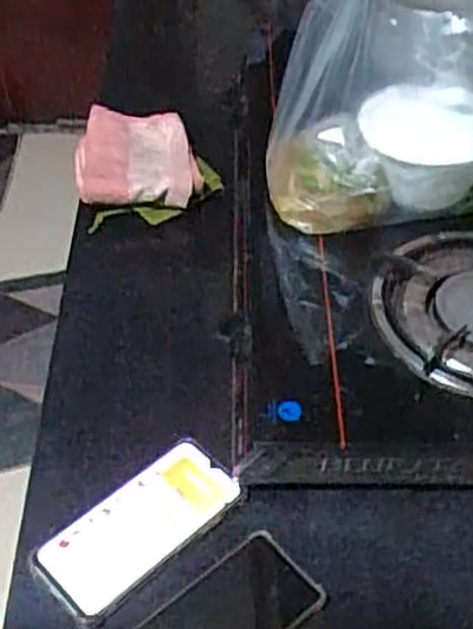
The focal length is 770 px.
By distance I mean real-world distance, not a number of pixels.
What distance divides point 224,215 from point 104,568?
1.465 ft

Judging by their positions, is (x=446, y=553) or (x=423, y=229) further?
(x=423, y=229)

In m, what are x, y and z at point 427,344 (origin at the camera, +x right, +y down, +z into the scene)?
(0.163, 0.026, 0.653)

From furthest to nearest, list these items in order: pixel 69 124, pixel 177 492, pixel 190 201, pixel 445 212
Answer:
pixel 69 124 → pixel 190 201 → pixel 445 212 → pixel 177 492

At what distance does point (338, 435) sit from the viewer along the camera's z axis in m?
0.582

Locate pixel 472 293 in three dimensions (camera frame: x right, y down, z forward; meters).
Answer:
(0.210, -0.018, 0.681)

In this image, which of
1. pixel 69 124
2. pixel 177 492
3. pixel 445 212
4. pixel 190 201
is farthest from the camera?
pixel 69 124

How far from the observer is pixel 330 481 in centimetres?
61.3

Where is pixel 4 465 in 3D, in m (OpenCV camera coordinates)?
(-0.478, 0.311, 1.587)

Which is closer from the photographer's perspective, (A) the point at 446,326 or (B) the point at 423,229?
(A) the point at 446,326

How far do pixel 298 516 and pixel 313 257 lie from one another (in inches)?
10.79

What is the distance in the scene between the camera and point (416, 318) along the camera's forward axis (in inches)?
26.48

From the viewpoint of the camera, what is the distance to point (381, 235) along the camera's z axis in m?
0.765

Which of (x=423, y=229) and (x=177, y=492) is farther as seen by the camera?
(x=423, y=229)

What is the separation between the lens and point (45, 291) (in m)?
1.994

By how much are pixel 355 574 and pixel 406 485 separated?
0.086 metres

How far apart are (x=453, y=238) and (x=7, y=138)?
1.877m

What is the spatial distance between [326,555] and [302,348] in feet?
1.134

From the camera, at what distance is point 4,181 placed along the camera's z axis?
2344 mm

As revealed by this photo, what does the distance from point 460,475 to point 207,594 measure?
227 mm

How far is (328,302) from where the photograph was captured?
0.821 meters

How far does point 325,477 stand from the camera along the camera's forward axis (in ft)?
2.002

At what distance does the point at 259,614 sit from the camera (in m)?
0.562
